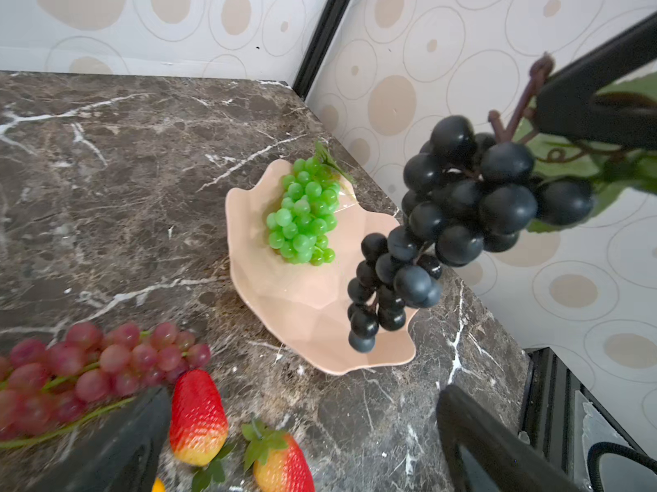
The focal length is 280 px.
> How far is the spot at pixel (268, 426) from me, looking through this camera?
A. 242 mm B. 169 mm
A
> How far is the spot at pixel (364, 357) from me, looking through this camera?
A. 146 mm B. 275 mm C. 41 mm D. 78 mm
B
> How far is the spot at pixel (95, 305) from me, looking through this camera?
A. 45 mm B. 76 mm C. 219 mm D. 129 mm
C
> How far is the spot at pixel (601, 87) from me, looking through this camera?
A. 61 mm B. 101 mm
B
